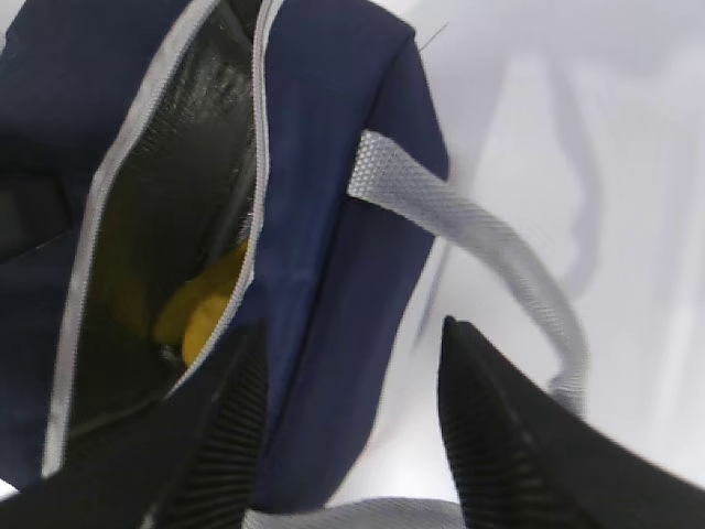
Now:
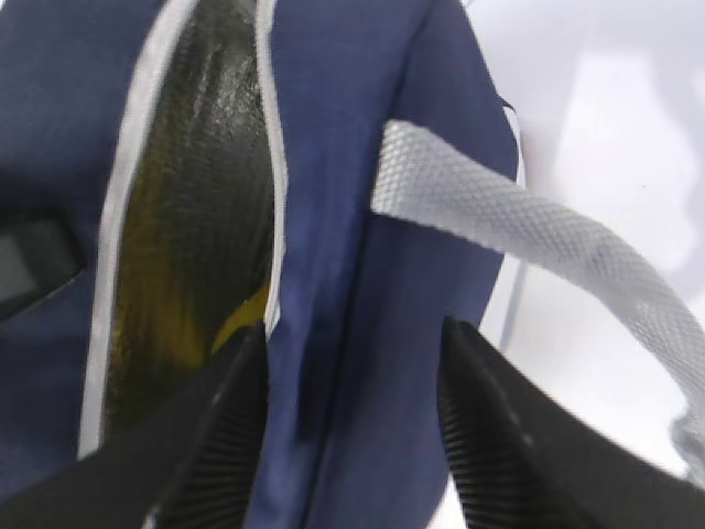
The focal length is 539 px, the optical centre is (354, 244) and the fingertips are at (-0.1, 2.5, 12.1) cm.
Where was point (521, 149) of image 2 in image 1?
[451, 164]
